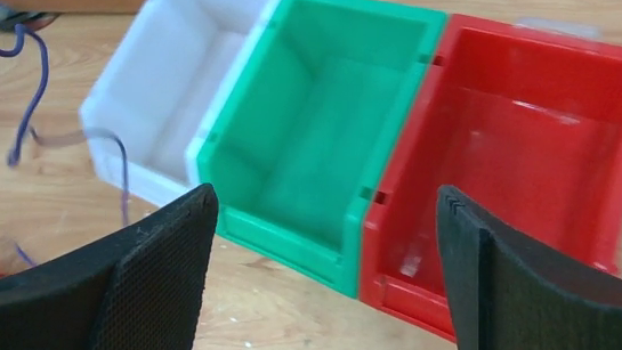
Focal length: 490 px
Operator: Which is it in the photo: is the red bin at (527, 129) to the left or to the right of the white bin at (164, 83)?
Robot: Right
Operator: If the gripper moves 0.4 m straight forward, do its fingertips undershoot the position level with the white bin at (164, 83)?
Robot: No
